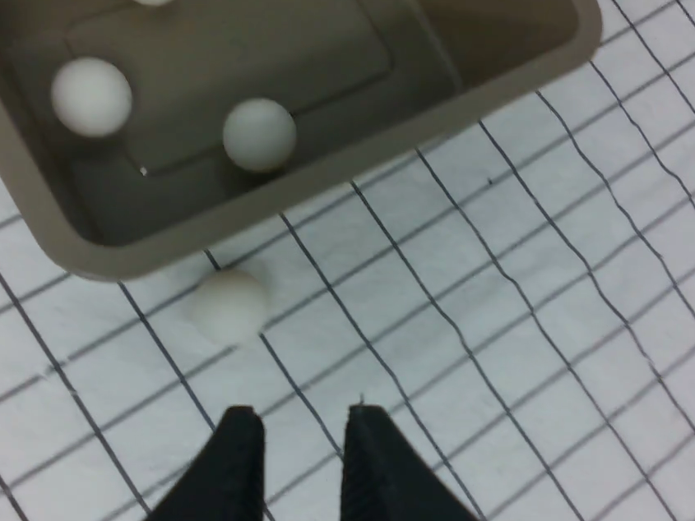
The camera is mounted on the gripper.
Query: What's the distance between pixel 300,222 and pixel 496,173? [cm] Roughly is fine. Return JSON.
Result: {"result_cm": 13}
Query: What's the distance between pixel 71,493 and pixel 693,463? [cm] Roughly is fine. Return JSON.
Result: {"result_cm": 35}
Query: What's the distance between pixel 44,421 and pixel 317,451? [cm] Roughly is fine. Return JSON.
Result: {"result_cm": 14}
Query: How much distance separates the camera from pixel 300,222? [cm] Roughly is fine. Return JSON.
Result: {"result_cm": 42}
